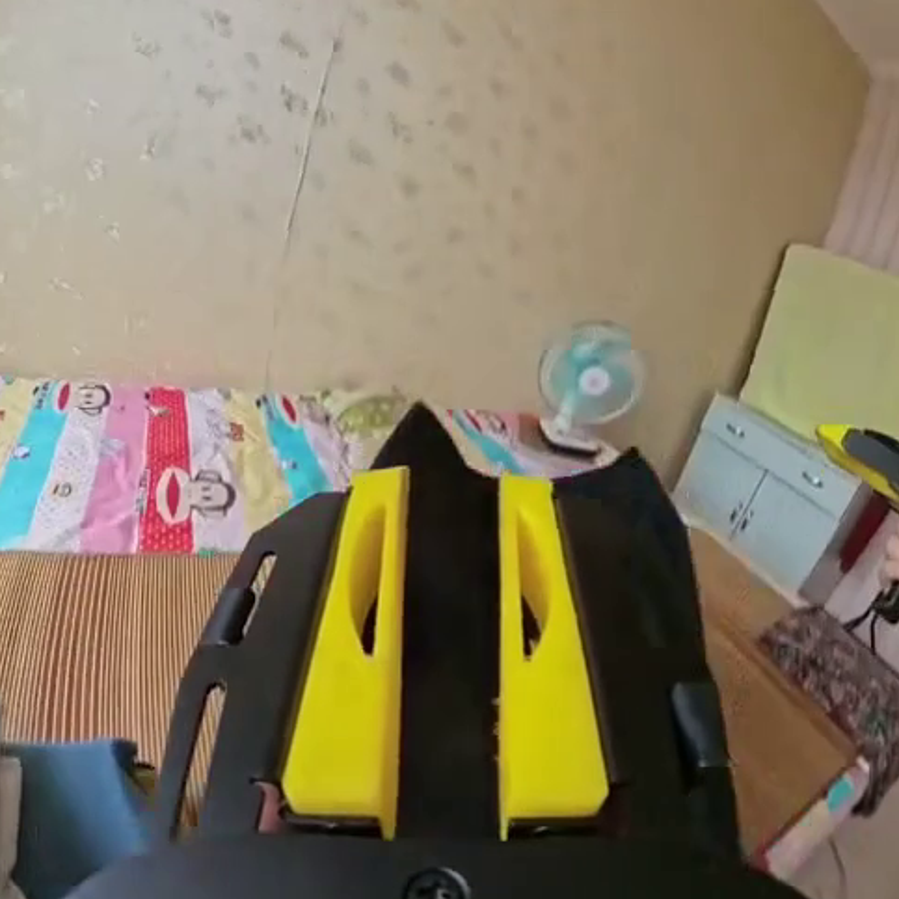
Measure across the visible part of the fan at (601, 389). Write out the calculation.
Real size ≈ 35.2 cm
Edges: (540, 389), (641, 389)
Size in pixels = 641 - 540 = 101 px
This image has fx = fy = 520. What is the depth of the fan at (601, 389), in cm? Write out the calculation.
Distance from the camera = focal length × real size / size in pixels = 520 × 35.2 / 101 = 181.2 cm
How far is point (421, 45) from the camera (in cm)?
124.4
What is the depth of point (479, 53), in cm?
131.7
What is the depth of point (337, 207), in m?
1.426
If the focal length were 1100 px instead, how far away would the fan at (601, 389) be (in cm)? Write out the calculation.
Distance from the camera = focal length × real size / size in pixels = 1100 × 35.2 / 101 = 383.4 cm
